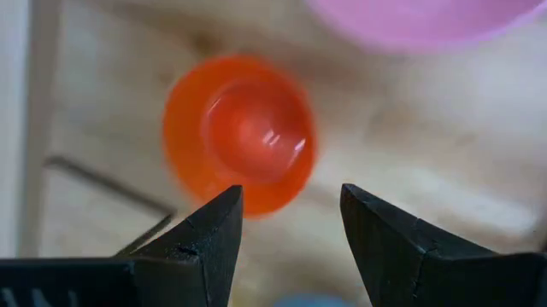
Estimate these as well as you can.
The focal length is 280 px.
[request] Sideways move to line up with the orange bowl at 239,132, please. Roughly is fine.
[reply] Best guess: 4cm left.
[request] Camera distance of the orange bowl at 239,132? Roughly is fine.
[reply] 25cm.
